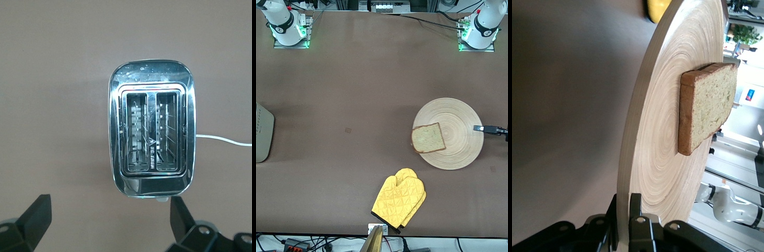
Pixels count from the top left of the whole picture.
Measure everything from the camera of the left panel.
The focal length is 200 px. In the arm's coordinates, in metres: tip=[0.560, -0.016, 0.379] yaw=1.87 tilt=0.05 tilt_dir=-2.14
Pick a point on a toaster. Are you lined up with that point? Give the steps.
Toaster: at (151, 141)
Spot straight below the gripper: (122, 151)
Offset right in the picture ≈ 0.051 m
Offset up in the picture ≈ 0.018 m
Picture right, in the arm's axes = (cos(yaw), sin(yaw)) = (cos(1.87), sin(1.87)) = (-0.295, 0.956)
Picture up, in the arm's axes = (-sin(yaw), cos(yaw)) = (-0.956, -0.295)
Move = offset right · picture right + offset up · picture up = 0.051 · (-0.295, 0.956) + 0.018 · (-0.956, -0.295) = (-0.032, 0.043) m
New position = tip + move = (0.560, -0.016) + (-0.032, 0.043) = (0.528, 0.027) m
Distance to move = √((-0.032)² + 0.043²) = 0.054 m
Lined up (within 0.02 m)? 0.054 ≥ 0.02, so no
